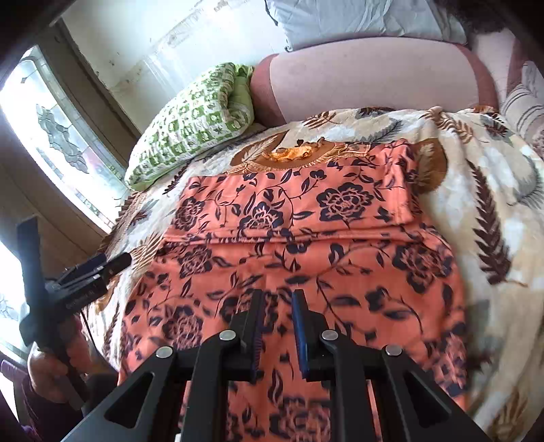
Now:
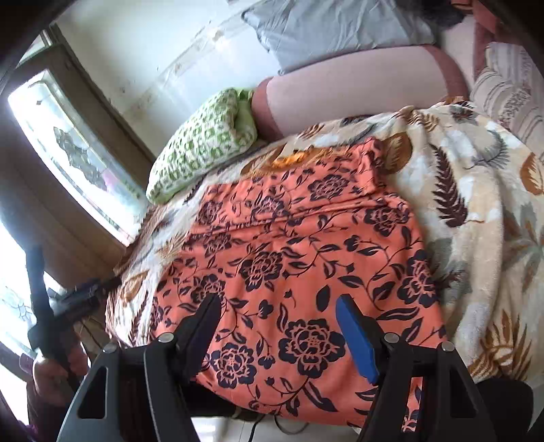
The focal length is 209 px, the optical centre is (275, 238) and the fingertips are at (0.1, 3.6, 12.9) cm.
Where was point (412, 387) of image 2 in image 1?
out of view
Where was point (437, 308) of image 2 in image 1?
[463, 399]
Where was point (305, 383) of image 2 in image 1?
out of view
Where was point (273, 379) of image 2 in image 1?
out of view
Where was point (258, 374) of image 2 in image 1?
[245, 441]
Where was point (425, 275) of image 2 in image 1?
[461, 359]
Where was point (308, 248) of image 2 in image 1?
[315, 296]
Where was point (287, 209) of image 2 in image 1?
[287, 226]
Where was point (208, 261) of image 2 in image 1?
[183, 287]
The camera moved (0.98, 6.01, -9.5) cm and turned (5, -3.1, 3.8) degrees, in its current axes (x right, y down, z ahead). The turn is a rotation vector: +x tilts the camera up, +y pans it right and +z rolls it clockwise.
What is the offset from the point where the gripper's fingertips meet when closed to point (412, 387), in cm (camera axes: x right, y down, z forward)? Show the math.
Match in image 1: out of view, so can't triangulate
Depth ≈ 12.1 cm
Right of the camera ≈ 12.3 cm
Down from the camera ≈ 13.4 cm
From the fingertips = (right, down, depth) - fingertips = (12.3, 13.4, 12.1) - (0.1, 3.6, 12.9) = (12.2, 9.8, -0.8) cm
Between the fingers? no
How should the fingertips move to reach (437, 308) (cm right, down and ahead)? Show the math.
Match in image 1: (463, 399)
Lens distortion: too large to triangulate
Depth ≈ 15.1 cm
Right of the camera ≈ 15.9 cm
Down from the camera ≈ 6.9 cm
From the fingertips = (right, down, depth) - fingertips = (15.9, 6.9, 15.1) - (0.1, 3.6, 12.9) = (15.8, 3.3, 2.2) cm
Between the fingers? no
